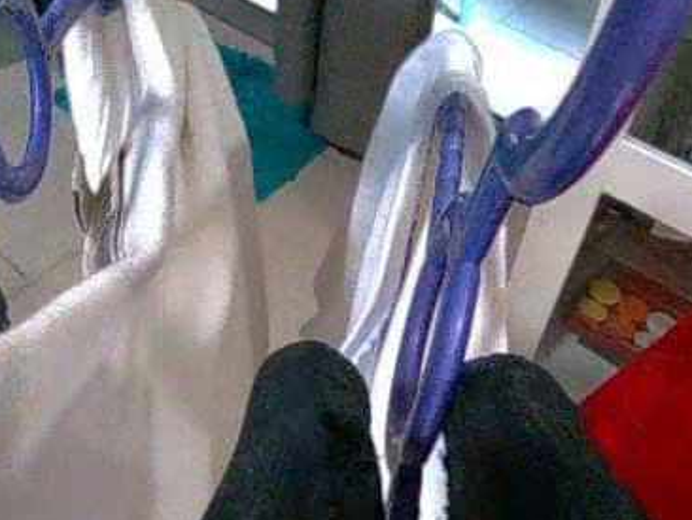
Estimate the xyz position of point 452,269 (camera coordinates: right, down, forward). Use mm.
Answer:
(13, 1, 91)

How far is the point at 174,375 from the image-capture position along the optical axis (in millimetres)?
187

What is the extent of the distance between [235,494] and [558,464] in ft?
0.096

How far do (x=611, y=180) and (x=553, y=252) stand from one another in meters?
0.103

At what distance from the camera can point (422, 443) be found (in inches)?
3.35

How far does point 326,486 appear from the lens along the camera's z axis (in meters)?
0.067

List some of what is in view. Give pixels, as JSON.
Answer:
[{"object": "purple hanger", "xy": [467, 263]}]

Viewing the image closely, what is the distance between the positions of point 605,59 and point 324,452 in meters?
0.042

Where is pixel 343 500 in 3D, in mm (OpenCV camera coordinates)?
(0, 22, 67)

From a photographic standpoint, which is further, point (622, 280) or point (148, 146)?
point (622, 280)

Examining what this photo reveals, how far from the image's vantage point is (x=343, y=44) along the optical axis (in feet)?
3.739

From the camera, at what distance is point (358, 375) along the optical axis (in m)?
0.087

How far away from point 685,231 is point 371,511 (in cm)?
70.1

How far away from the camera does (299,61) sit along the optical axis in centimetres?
123.0

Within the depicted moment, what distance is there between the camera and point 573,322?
89.2cm

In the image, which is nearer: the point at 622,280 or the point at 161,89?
the point at 161,89

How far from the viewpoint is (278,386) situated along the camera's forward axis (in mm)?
80

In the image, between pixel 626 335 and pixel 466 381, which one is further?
pixel 626 335
